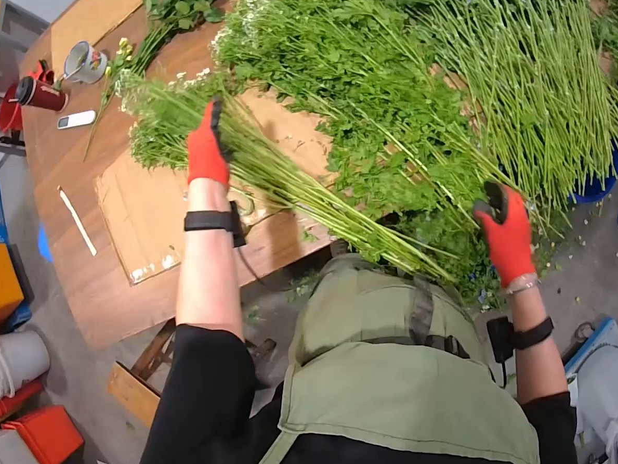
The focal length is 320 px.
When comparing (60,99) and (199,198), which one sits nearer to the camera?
(199,198)

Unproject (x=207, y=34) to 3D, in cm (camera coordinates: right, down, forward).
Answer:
(-25.4, -48.8, 65.5)

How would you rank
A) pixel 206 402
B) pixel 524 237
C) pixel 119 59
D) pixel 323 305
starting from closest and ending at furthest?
pixel 206 402, pixel 524 237, pixel 323 305, pixel 119 59

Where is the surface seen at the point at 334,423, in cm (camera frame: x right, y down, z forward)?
(2.0, 15.1, 21.9)

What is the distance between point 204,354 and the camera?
1.012 ft

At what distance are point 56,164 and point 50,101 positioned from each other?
202 millimetres

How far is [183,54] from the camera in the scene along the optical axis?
0.665 meters

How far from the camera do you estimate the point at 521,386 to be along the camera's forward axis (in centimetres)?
34.7

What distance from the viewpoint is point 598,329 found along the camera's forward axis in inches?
41.51

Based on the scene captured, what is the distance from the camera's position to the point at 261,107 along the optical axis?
62.4 cm

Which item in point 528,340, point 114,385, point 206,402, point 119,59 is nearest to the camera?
point 206,402

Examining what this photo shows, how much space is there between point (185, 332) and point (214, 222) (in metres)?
0.143

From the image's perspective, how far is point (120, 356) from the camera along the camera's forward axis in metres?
1.538

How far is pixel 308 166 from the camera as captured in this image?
24.70 inches

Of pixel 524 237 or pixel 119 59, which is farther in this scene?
pixel 119 59

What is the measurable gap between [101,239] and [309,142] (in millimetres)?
594

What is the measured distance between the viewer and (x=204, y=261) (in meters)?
0.390

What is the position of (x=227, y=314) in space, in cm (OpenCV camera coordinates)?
(-10.3, 10.5, 38.8)

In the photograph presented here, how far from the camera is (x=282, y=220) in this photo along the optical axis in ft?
2.120

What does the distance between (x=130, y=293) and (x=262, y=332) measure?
0.844 metres

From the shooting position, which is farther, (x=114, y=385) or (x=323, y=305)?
(x=114, y=385)

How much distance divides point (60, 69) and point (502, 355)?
4.399 feet

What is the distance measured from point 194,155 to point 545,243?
1.497 m
